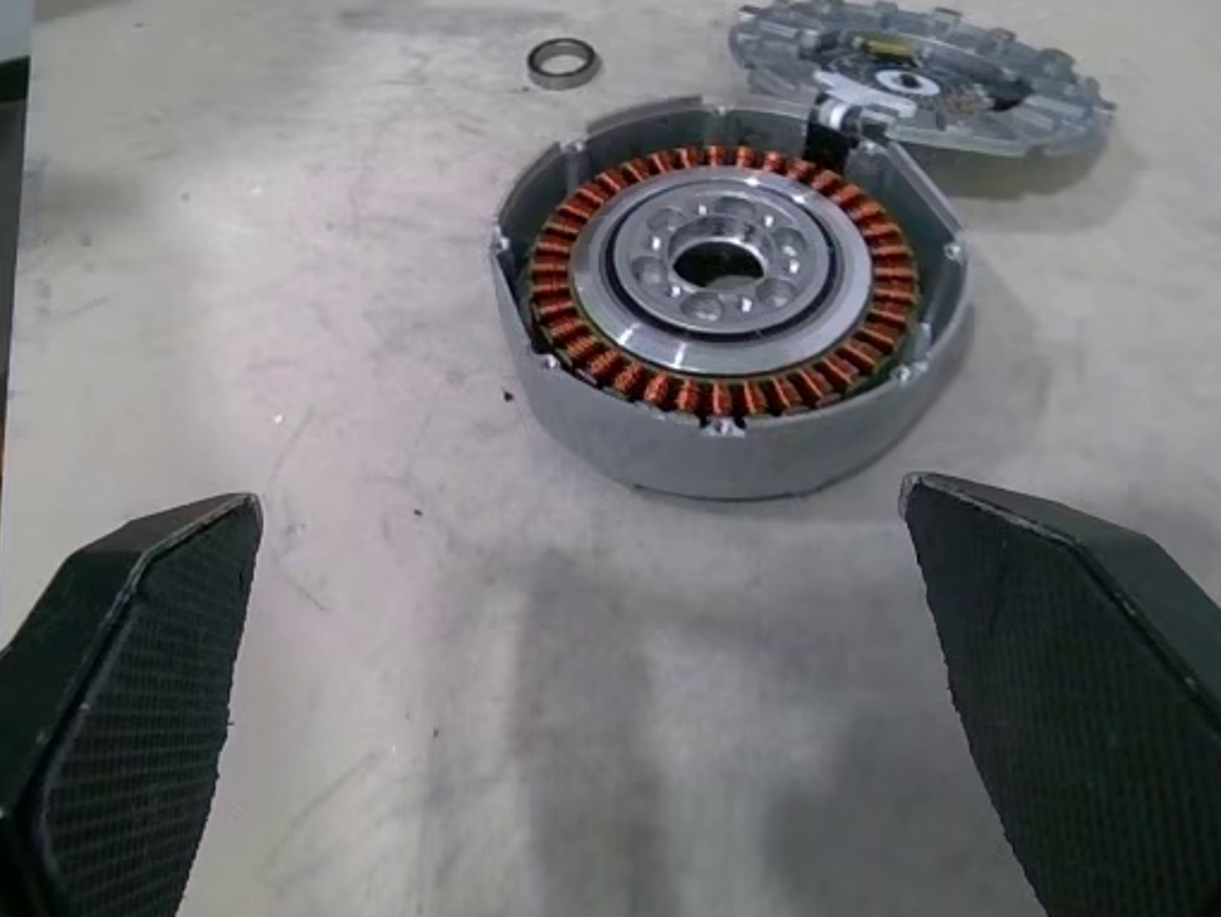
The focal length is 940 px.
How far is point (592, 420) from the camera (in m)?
0.172
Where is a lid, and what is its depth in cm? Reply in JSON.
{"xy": [954, 84], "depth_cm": 23.6}
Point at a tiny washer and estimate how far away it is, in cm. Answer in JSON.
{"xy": [554, 49], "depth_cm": 28.2}
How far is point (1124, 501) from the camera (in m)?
0.177
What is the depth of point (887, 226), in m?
0.194
